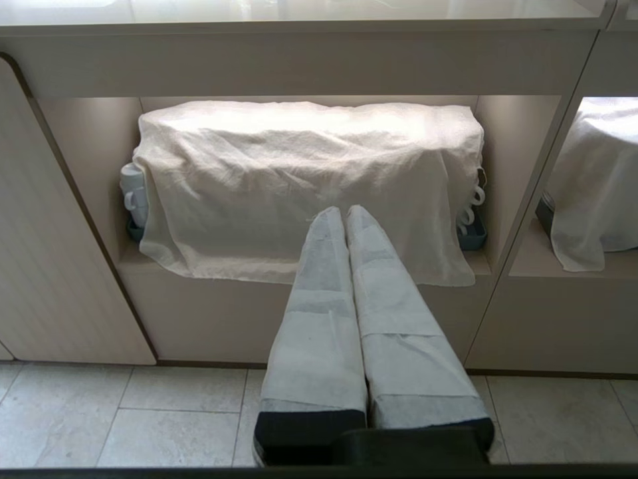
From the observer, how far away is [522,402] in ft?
3.747

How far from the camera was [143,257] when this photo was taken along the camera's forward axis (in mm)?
958

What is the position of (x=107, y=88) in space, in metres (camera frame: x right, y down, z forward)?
(-0.320, -0.228, 0.648)

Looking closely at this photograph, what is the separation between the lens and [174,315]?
1.041m

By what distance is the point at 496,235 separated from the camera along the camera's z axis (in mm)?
899

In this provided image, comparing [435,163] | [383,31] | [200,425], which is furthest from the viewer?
[200,425]

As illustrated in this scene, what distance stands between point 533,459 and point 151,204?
41.62 inches

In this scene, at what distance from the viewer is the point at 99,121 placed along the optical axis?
827 millimetres

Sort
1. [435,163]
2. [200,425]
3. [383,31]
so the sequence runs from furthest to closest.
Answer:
[200,425]
[435,163]
[383,31]

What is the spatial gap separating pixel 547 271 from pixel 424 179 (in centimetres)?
33.5

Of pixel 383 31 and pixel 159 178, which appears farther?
pixel 159 178

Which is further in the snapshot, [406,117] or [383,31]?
[406,117]

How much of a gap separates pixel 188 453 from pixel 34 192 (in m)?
0.698

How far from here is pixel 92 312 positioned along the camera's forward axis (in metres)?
1.020

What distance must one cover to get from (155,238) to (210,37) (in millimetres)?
495

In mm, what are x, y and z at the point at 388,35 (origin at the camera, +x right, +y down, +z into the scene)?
(93, -274, 587)

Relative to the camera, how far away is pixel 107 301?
98.9 centimetres

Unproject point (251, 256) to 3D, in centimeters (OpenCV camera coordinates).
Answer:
(-14.9, 3.7, 94.5)

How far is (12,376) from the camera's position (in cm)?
119.0

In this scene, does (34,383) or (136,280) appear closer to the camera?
(136,280)

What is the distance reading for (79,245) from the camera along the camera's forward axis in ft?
2.840

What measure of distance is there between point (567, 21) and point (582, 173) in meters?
0.434

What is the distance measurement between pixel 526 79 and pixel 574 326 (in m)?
0.664
